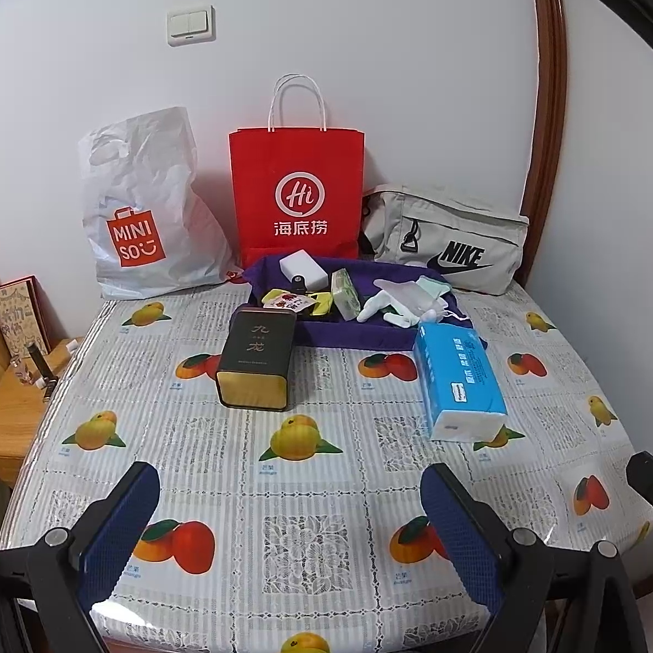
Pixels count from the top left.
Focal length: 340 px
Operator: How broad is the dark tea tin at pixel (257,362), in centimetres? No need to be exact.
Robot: Roughly 8 cm
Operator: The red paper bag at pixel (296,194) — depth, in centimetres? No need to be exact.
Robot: Roughly 53 cm
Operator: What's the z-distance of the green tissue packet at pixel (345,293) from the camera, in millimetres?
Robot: Roughly 485 mm
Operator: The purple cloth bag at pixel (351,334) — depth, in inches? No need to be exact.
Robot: Roughly 18 in
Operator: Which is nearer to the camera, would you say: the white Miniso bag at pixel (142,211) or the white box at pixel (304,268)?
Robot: The white Miniso bag
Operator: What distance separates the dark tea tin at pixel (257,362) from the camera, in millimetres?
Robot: Roughly 367 mm
